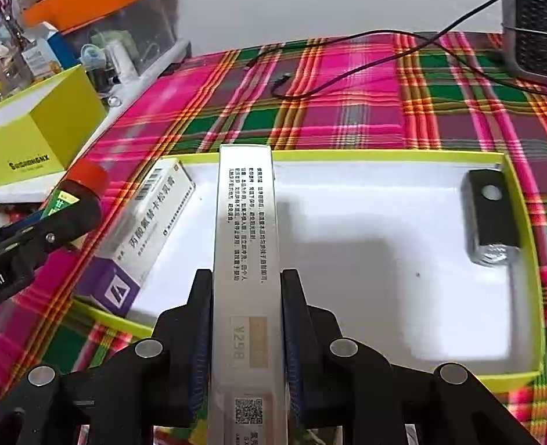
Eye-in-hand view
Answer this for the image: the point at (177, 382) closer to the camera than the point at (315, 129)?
Yes.
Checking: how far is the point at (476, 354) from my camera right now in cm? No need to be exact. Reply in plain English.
Looks like 16cm.
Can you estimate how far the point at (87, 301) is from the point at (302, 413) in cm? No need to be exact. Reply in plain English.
Around 19cm.
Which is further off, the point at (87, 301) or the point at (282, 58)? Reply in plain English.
I'd go with the point at (282, 58).
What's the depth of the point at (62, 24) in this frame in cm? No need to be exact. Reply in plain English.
Maybe 51cm.
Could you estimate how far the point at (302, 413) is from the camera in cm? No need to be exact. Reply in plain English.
7cm or so.
